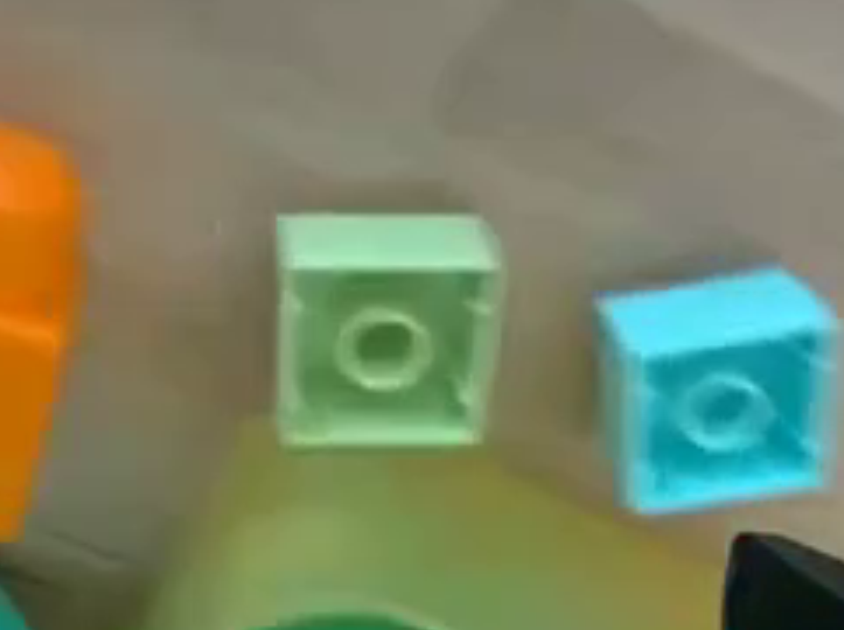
| the light blue block at pixel 716,344 est. width | 4 cm |
| the small pale green block at pixel 390,278 est. width | 3 cm |
| est. distance the light blue block at pixel 716,344 to the small pale green block at pixel 390,278 | 5 cm |
| the light blue block at pixel 716,344 depth | 18 cm |
